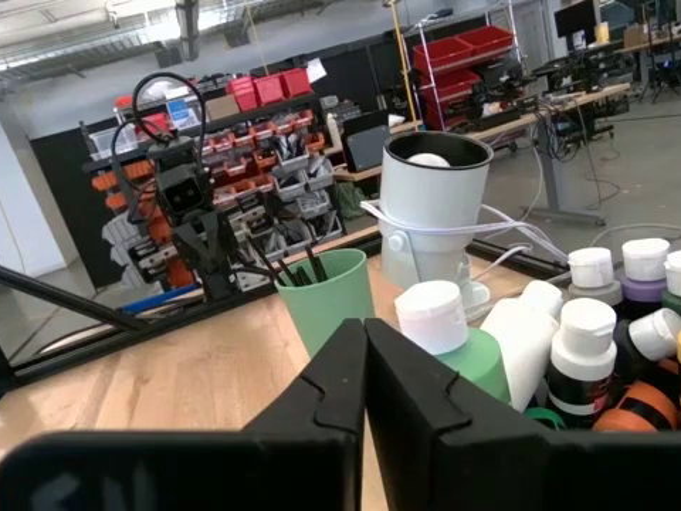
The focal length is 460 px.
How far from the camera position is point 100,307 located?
692mm

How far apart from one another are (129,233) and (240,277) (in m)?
1.975

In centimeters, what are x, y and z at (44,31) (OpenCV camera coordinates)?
(-249.7, -188.7, 374.8)

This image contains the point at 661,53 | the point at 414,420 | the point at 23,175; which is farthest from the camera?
the point at 661,53

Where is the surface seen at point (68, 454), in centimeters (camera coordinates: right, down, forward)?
(-2.1, 1.5, 3.4)

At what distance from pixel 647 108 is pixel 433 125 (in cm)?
294.8

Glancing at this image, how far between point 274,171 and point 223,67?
3054mm

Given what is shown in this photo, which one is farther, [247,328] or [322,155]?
[322,155]

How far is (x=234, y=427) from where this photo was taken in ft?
1.419

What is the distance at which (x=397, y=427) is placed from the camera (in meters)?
0.075

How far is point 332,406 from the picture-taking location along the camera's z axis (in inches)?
2.53

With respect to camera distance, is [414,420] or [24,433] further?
[24,433]

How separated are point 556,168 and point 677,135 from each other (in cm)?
202.4

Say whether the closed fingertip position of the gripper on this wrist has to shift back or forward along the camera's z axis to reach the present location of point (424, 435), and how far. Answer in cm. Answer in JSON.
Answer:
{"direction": "back", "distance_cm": 4.7}

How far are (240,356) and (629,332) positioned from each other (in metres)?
0.415

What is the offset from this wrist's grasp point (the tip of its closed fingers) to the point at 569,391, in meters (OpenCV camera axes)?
(0.134, 0.063, 0.176)

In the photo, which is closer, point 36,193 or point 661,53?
point 36,193

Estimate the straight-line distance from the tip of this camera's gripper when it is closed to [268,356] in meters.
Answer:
0.462

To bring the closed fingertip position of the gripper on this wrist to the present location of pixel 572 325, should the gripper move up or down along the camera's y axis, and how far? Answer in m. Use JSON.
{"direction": "down", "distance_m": 0.022}

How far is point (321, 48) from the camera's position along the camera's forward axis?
15.827ft

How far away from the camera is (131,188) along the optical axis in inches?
92.67

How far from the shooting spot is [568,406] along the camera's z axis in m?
0.288

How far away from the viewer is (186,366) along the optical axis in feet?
1.921

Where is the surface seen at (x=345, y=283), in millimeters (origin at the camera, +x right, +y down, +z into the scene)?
(4, 23, 389)

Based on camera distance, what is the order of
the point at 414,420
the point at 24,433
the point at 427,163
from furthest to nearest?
the point at 24,433, the point at 427,163, the point at 414,420

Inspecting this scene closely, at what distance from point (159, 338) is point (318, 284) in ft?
1.422

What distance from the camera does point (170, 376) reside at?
571 mm
